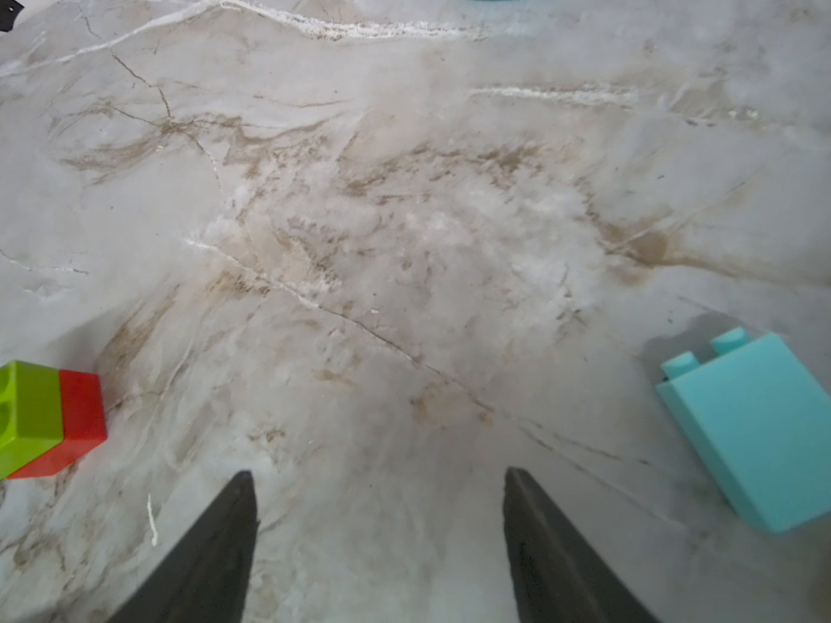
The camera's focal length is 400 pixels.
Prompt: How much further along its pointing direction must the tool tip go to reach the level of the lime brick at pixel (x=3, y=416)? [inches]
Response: 1.9in

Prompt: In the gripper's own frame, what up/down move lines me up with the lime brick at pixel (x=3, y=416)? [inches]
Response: down 1.2in

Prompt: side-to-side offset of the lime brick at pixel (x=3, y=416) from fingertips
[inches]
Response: left 5.7in

